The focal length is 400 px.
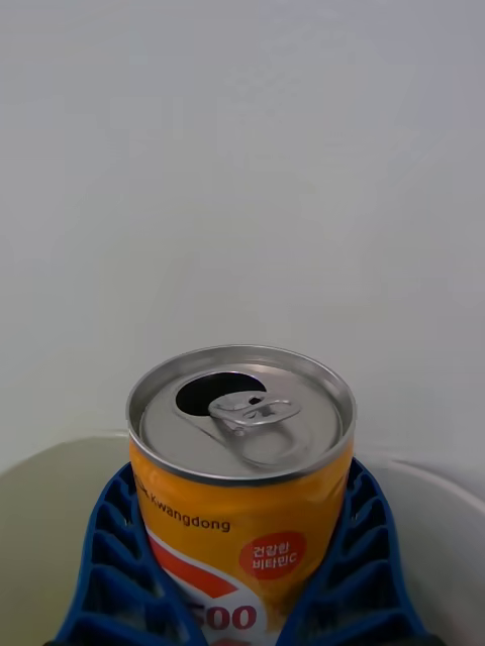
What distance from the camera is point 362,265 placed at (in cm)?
20.2

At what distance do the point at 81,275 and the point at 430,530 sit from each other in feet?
0.928

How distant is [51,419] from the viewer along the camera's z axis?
375 mm

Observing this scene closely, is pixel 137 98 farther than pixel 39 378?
No

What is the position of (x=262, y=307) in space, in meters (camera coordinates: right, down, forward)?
(0.014, -0.011, 0.235)

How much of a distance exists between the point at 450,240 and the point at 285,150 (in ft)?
0.289

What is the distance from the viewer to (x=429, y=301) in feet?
0.649

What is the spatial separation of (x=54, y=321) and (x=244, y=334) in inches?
6.31

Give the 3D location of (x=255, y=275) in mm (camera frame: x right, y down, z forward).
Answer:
(9, -29, 227)

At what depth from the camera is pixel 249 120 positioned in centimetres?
19.1

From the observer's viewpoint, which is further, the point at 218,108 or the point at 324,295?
the point at 324,295

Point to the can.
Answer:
(244,486)

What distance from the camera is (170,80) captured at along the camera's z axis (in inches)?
7.76

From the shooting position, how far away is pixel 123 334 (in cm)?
29.0

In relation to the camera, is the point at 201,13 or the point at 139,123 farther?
the point at 139,123

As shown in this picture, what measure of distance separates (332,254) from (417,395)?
96mm

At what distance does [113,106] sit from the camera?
0.697ft

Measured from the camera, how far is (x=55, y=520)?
340 millimetres
